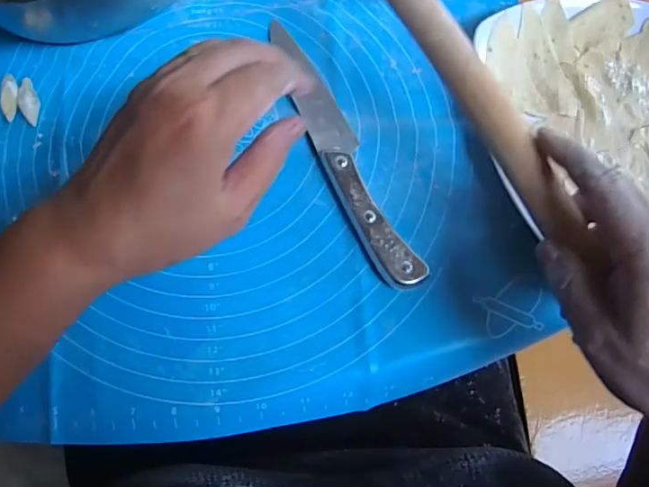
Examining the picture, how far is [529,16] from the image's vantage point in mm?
370

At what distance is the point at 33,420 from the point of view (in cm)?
28.9

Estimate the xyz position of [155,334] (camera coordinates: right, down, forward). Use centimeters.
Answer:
(-9.8, 5.4, 31.1)

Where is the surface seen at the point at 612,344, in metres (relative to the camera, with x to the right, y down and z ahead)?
(0.123, 0.046, 0.212)

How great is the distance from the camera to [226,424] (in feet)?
1.004

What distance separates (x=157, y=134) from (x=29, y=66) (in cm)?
23.0

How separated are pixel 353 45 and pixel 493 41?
100 mm

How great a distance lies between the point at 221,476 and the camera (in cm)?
27.3

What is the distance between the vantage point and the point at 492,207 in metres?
0.345

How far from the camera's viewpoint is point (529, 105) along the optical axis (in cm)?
36.1

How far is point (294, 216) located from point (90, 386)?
0.162 m

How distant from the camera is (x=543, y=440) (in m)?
0.589

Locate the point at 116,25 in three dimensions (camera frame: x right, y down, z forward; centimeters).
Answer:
(-15.0, -15.3, 35.5)

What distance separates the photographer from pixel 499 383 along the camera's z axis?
0.498 meters

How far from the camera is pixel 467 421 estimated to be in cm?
45.5
